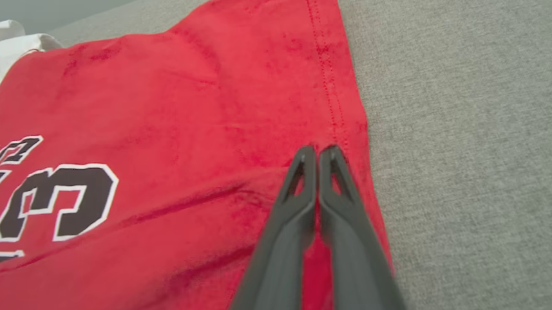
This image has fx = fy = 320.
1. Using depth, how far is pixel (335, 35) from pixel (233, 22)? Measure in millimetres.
72 mm
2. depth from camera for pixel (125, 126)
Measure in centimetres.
19.9 cm
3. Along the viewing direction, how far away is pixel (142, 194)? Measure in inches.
6.8 in
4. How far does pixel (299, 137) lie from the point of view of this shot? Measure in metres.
0.158 m
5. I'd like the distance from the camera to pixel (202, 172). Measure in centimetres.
16.8 cm
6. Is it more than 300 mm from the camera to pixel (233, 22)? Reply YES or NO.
NO
